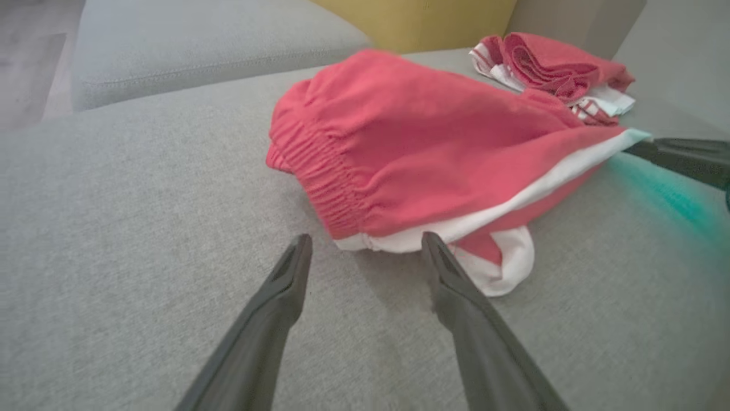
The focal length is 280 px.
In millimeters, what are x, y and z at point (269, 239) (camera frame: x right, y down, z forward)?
(-55, 12, 159)

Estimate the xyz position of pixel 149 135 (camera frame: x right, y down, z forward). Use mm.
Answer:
(-175, -67, 220)

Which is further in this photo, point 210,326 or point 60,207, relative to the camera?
point 60,207

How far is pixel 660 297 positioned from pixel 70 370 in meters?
0.33

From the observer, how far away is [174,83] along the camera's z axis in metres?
0.41

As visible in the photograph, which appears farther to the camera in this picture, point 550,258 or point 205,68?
point 205,68

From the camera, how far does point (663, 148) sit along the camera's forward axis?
215 millimetres

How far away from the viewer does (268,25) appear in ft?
1.68

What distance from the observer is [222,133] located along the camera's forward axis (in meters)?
0.23

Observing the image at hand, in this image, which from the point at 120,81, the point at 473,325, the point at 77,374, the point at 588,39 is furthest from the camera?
the point at 588,39

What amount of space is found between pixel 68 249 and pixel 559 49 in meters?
0.48

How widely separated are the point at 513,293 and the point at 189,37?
0.58 metres

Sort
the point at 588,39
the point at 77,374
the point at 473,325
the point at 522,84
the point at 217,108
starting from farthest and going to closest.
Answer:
the point at 588,39, the point at 522,84, the point at 217,108, the point at 77,374, the point at 473,325

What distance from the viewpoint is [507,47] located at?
314mm

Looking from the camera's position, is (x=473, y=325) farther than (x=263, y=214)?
No

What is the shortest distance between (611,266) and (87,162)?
1.223ft

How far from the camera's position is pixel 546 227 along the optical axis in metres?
0.19

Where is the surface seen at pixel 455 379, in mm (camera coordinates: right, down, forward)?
(41, 74, 126)

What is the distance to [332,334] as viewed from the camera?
13.1 cm

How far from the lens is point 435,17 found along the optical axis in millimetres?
547

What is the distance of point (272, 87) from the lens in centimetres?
29.6

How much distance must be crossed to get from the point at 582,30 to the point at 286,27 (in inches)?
24.37

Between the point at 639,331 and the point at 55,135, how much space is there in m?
0.45
